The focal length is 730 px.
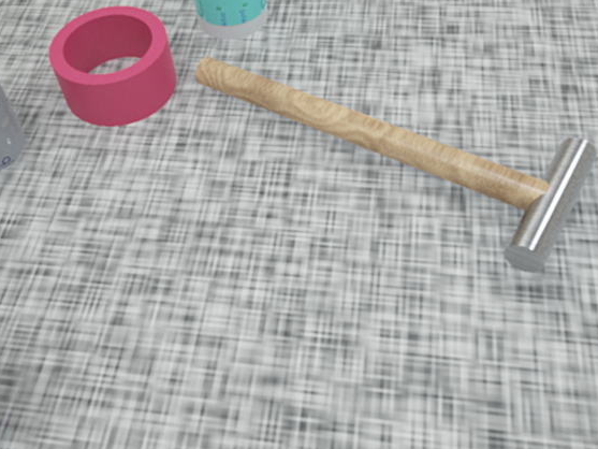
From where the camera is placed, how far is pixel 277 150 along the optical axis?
58.5 centimetres

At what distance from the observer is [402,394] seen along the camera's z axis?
0.459m

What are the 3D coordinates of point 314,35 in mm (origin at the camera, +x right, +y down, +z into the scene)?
(14, -172, 666)

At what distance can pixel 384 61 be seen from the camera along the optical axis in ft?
2.103

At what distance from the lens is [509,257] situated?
1.657 feet

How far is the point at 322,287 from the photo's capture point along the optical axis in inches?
19.98

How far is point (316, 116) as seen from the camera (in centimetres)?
57.7

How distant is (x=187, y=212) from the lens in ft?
1.811

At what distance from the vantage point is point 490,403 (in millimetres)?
454

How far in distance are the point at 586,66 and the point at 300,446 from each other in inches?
15.92

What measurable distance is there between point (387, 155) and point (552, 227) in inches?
5.22

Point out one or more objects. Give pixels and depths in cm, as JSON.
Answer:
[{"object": "hammer", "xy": [431, 157], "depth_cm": 54.4}]

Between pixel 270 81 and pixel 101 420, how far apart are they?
298mm

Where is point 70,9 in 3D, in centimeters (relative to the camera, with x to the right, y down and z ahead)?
(-22.7, -21.4, 70.9)
